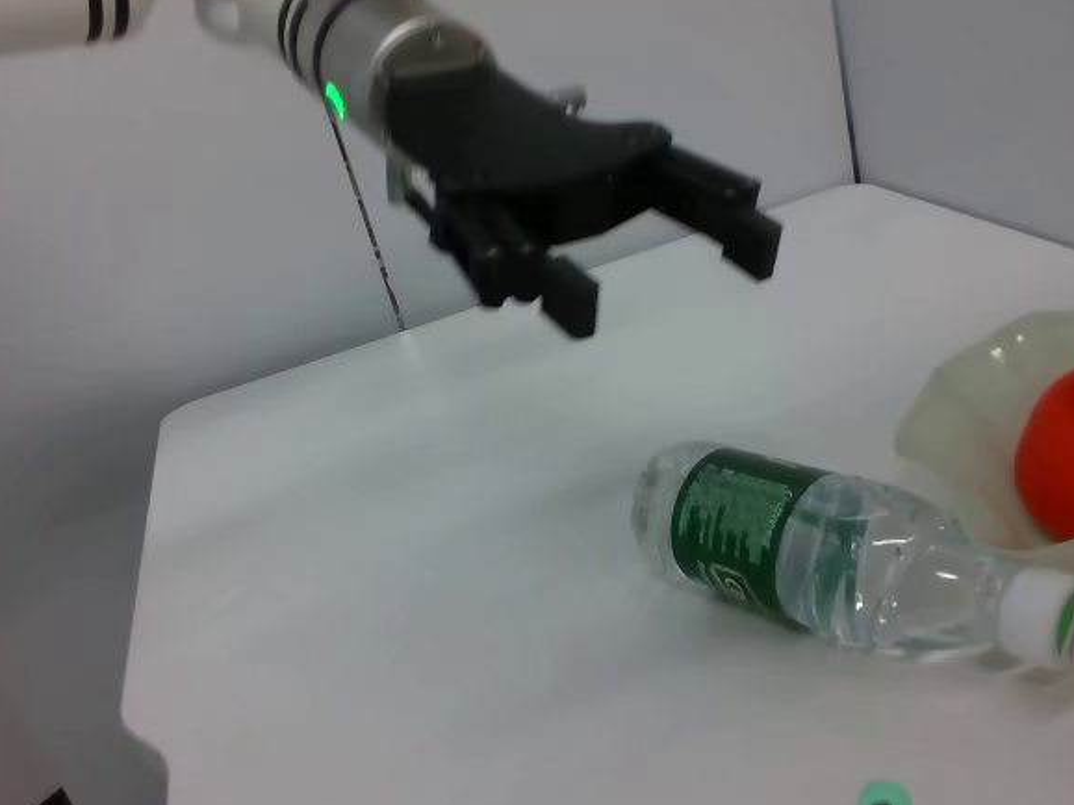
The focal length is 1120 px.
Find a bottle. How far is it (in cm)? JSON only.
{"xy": [839, 555], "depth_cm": 40.5}
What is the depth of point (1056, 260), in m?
0.70
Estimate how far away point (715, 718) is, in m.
0.41
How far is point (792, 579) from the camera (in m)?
0.41
